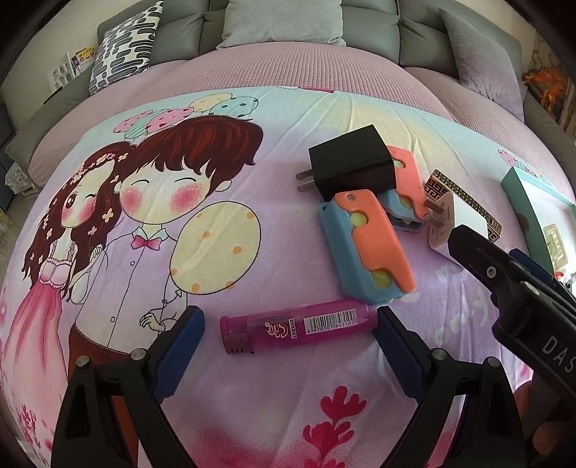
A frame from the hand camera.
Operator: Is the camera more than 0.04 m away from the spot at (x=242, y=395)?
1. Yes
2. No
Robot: 1
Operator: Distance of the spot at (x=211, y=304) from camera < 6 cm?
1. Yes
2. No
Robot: 2
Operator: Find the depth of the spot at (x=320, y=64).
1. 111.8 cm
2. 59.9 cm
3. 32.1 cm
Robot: 3
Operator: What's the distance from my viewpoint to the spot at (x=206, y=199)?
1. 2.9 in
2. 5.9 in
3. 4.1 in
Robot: 2
